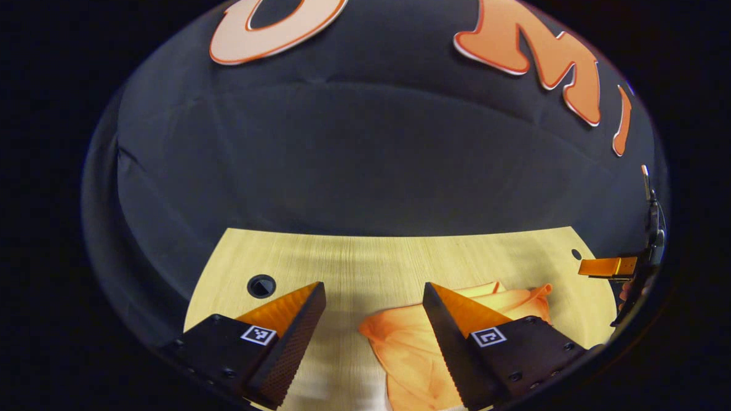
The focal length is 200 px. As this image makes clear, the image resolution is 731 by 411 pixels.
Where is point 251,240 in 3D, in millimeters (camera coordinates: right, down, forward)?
(-255, 89, 383)

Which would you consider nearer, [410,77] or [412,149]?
[410,77]

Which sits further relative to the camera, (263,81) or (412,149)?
(412,149)

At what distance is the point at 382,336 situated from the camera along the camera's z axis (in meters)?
0.228

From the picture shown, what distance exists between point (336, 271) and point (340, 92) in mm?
324

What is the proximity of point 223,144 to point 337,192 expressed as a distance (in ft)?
0.714

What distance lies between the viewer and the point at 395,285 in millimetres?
316

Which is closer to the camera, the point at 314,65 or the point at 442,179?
the point at 314,65

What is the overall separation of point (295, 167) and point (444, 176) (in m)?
0.240

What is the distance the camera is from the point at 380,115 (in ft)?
0.759

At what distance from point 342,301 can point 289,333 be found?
24.3 centimetres

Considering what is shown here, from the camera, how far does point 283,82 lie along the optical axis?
185mm

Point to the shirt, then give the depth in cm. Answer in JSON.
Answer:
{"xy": [406, 351], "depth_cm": 20.2}

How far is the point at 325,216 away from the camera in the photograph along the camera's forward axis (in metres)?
0.369

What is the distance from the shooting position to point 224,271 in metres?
0.308

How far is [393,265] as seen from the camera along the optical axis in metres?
0.354

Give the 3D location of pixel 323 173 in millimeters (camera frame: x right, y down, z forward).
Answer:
(-66, -57, 297)

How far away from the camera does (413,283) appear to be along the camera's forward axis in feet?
1.050
